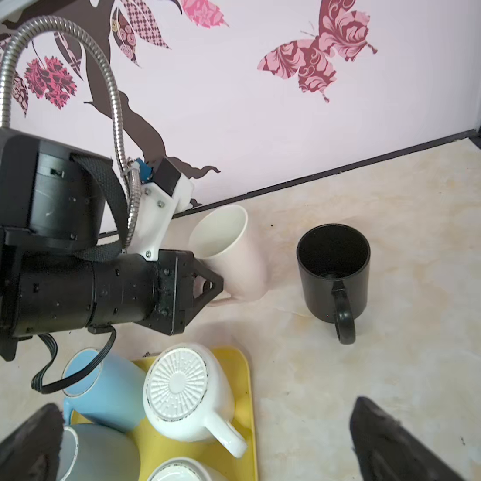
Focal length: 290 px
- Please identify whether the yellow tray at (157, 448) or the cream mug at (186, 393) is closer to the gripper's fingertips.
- the cream mug
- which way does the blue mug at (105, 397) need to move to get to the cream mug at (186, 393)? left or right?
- right
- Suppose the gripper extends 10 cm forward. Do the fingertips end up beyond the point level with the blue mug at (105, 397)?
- nope
